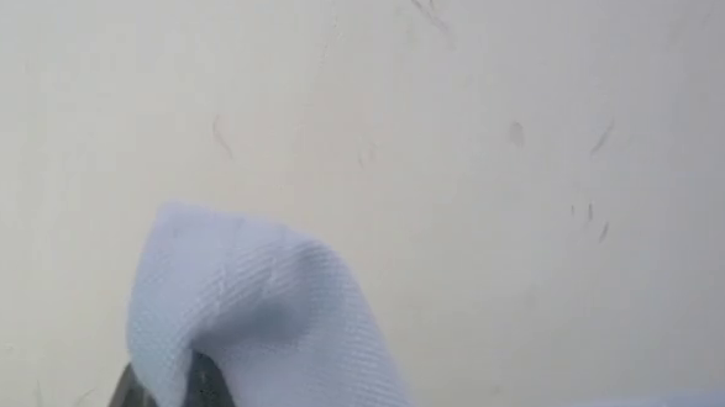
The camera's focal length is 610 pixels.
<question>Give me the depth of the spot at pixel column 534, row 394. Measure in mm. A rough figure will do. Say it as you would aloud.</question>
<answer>Five hundred sixty-two millimetres</answer>
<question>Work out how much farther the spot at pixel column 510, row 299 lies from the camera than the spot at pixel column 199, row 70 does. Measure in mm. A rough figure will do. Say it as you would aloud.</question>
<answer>One hundred nineteen millimetres</answer>
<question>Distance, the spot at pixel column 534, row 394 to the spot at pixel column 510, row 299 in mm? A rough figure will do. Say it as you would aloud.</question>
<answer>One hundred two millimetres</answer>
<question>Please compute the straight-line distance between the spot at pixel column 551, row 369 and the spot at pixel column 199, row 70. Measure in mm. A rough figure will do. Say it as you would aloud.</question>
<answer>Three hundred eighty-one millimetres</answer>
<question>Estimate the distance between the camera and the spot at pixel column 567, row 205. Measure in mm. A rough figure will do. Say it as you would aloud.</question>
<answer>Five hundred one millimetres</answer>
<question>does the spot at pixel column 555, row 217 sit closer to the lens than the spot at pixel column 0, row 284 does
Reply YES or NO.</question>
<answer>NO</answer>
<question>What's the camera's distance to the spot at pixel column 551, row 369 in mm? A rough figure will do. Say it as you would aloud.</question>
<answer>Five hundred fifty-seven millimetres</answer>
